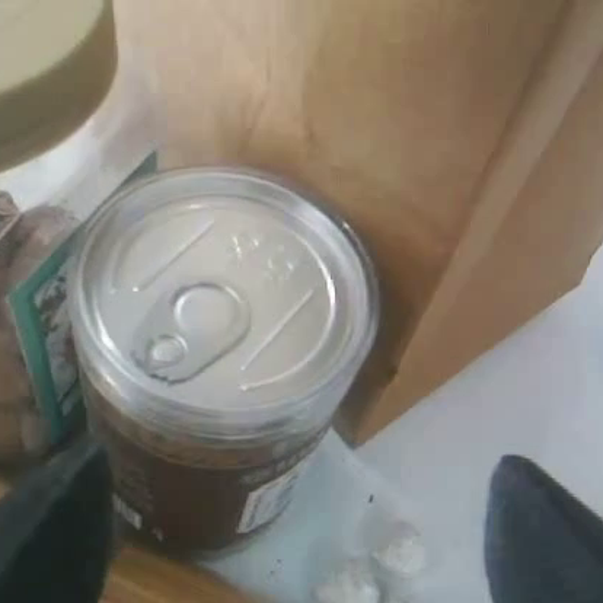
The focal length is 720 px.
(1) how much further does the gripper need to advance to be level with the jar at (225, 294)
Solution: 0.052 meters
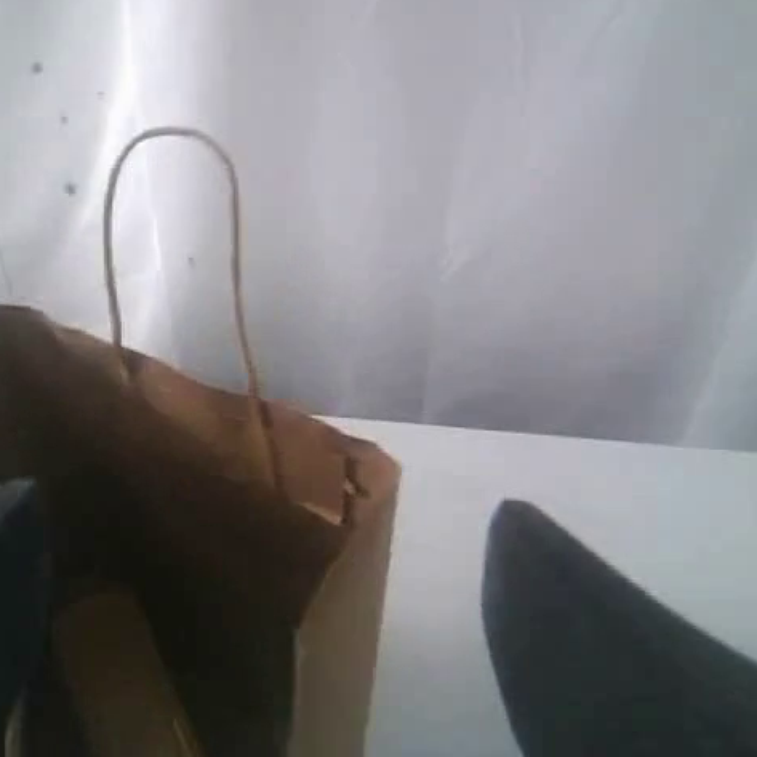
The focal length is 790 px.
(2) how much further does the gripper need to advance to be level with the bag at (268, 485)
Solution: 0.189 meters
